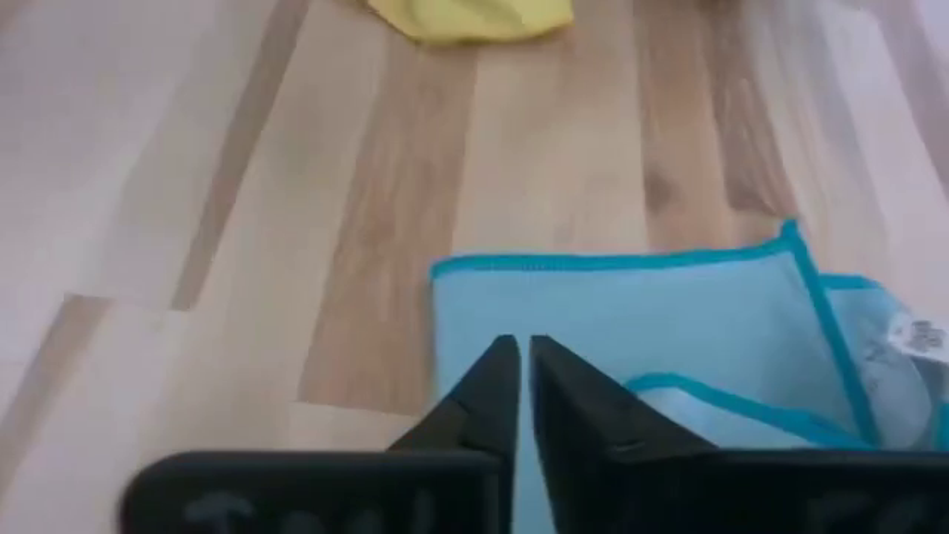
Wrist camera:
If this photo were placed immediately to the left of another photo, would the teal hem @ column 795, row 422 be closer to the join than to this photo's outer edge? yes
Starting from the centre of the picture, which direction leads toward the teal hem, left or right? right
